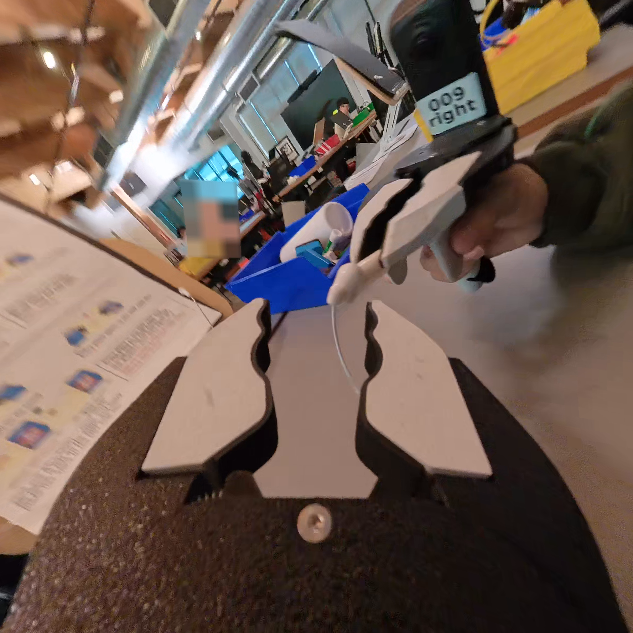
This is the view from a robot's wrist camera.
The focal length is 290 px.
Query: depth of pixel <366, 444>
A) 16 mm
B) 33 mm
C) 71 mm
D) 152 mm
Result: C
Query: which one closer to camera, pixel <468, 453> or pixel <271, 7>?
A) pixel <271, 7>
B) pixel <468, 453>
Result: B
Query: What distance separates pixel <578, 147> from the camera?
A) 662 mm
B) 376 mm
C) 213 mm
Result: C
